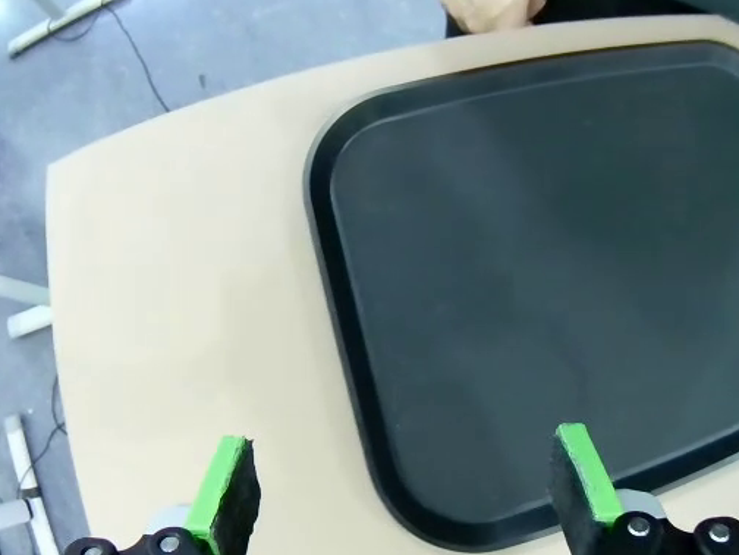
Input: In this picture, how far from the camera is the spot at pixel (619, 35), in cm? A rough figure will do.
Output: 31 centimeters
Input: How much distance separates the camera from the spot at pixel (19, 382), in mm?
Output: 1203 millimeters
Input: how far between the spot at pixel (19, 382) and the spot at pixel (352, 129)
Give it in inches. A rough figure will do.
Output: 53 inches
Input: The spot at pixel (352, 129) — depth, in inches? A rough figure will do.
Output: 12 inches
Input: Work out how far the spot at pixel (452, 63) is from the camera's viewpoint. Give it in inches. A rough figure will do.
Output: 12 inches
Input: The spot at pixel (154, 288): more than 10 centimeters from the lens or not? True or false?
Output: True
